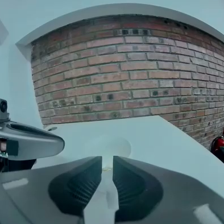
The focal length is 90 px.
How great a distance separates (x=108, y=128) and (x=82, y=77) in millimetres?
361

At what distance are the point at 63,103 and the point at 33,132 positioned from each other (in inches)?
20.75

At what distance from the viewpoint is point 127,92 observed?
53.2 cm

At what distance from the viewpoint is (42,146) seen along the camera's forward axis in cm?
8.5

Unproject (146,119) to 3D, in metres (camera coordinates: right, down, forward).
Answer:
(0.212, 0.045, 0.501)

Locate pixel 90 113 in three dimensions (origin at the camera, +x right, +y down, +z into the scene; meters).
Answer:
(-0.147, 0.013, 0.566)

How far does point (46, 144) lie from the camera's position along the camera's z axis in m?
0.089

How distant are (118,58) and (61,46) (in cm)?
40.0

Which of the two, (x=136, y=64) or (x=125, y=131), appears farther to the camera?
(x=136, y=64)

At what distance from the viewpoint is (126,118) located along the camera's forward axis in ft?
1.869

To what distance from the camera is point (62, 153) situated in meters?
0.268

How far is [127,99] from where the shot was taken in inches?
21.35

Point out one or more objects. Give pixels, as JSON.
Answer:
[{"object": "white spoon handle", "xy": [97, 211]}, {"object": "cup", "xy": [107, 145]}]

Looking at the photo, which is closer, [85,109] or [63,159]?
[63,159]

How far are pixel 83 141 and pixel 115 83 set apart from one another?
379 millimetres

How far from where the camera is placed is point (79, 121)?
0.579 metres

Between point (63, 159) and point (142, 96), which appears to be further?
point (142, 96)

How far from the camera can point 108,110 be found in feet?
1.834
